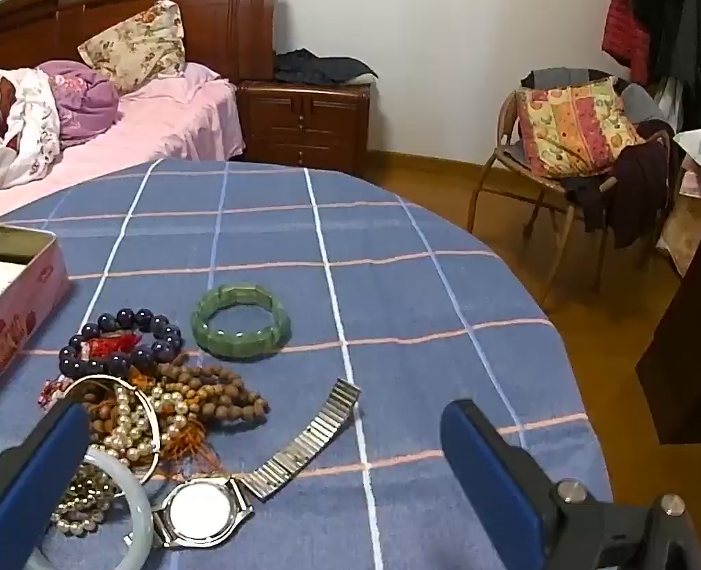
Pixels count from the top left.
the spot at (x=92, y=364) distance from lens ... 0.203 m
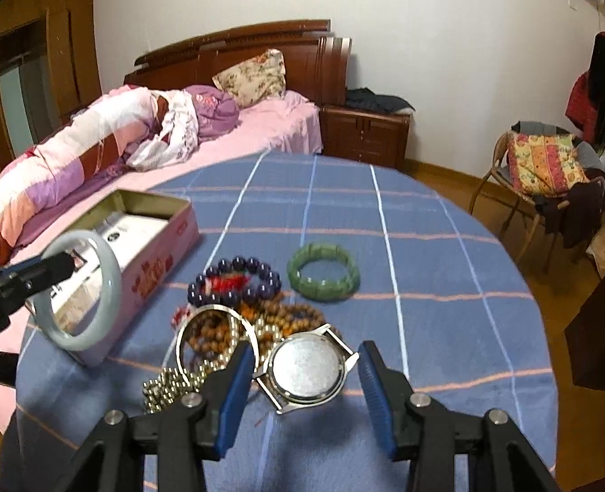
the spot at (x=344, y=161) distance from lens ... 0.449 m
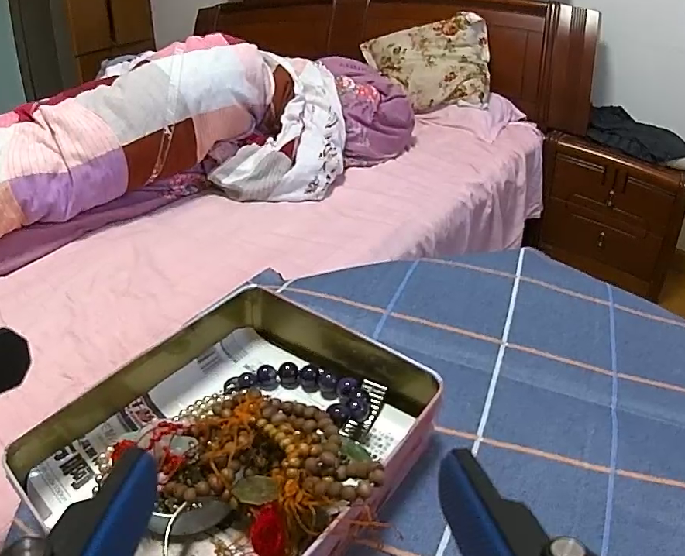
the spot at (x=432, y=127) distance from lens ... 1.465 m
